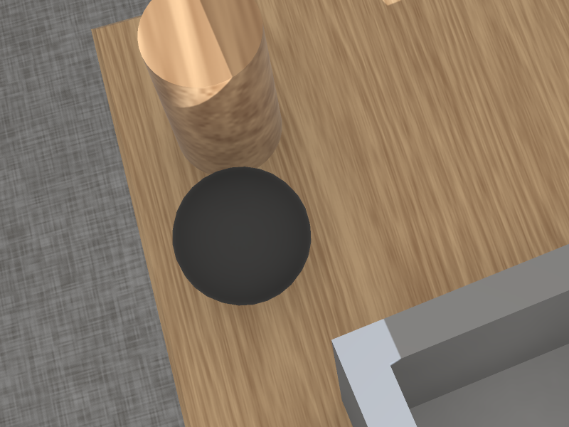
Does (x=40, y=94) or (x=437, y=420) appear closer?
(x=437, y=420)

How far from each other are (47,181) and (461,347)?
1.03 meters

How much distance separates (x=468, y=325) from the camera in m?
0.27

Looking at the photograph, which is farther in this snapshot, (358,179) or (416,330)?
(358,179)

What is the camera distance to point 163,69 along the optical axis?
31.6 cm

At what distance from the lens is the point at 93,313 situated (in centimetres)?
120.5

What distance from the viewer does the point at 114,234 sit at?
4.054 ft

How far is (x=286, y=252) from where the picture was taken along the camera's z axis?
0.33 m

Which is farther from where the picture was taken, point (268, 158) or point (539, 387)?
point (268, 158)

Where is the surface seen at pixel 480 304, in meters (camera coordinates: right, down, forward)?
(0.048, 0.023, 0.274)

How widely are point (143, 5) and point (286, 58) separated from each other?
0.99 metres

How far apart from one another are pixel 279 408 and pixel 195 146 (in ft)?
0.28

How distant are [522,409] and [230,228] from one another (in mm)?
104

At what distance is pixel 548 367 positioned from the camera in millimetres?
339

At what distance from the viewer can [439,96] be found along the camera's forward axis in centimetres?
37.8

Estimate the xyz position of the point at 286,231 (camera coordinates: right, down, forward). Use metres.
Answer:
(0.001, 0.005, 0.326)

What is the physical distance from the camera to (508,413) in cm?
33.5
